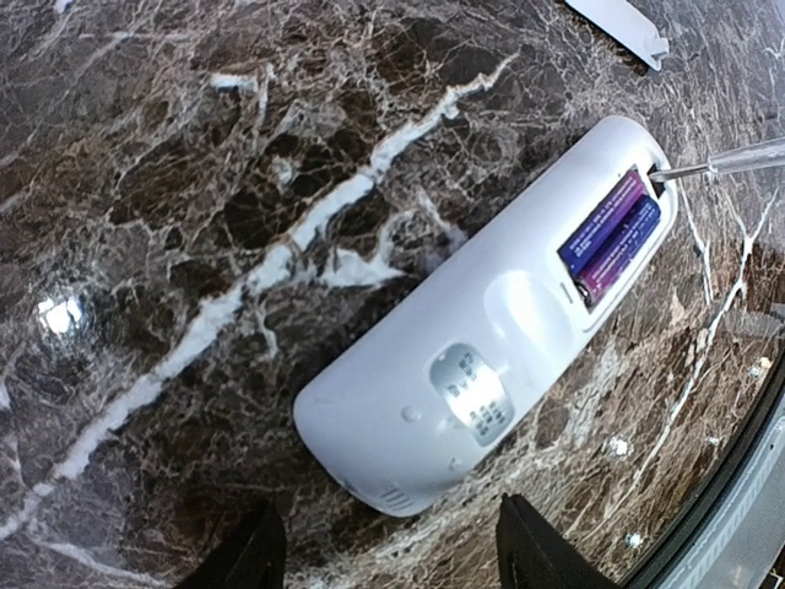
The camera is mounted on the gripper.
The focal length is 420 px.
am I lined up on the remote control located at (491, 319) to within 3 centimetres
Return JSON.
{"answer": false}

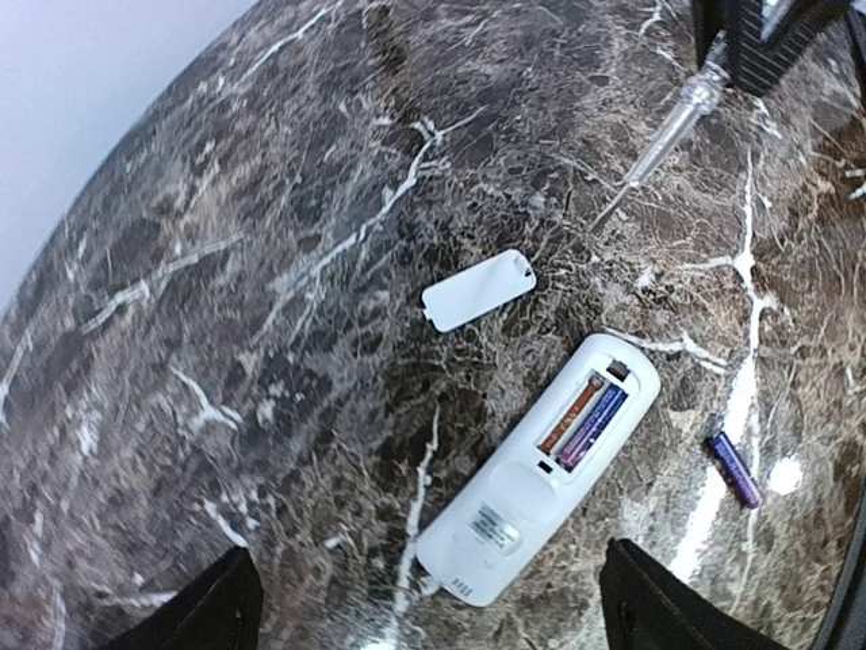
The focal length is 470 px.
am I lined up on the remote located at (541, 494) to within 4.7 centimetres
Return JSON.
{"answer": false}

